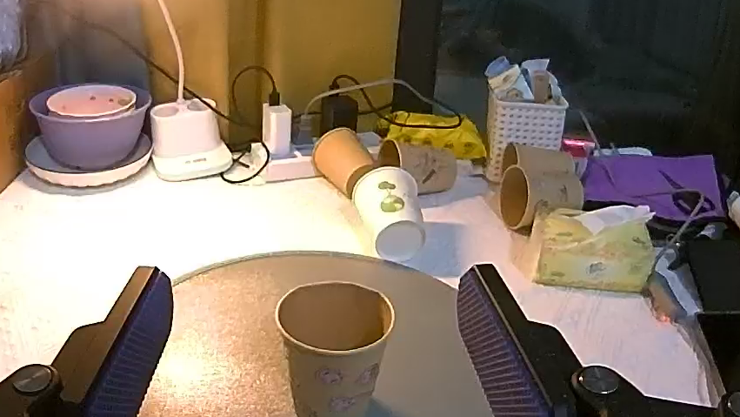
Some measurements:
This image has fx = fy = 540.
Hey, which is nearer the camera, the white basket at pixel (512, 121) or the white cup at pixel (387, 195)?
Should be the white cup.
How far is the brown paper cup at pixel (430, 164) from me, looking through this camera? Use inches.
That's 25.2 in.
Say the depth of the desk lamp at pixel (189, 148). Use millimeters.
It's about 711 mm away.
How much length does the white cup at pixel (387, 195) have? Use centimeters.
About 10.1 cm.
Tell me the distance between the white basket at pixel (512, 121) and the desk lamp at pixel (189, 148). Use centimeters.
43.1 cm
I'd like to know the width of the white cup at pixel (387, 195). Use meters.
About 0.056 m across.
